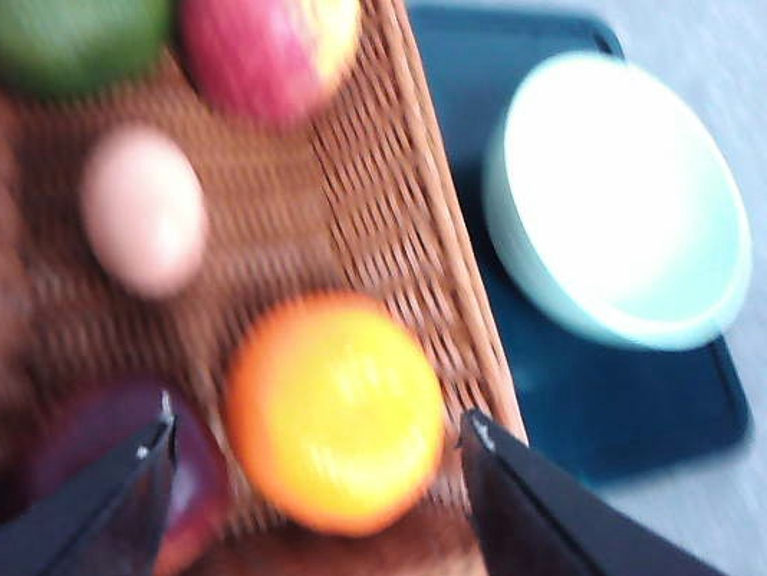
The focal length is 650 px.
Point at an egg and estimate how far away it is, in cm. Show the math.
Location: (145, 211)
Edge pixels: (87, 234), (202, 190)
Span in pixels = √((202 - 87)² + (234 - 190)²) = 123 px
Physical span ≈ 4.5 cm
Depth = focal length × physical span / span in pixels = 650 × 4.5 / 123 = 23.8 cm
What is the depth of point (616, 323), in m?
0.284
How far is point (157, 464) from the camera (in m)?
0.109
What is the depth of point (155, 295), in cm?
26.5
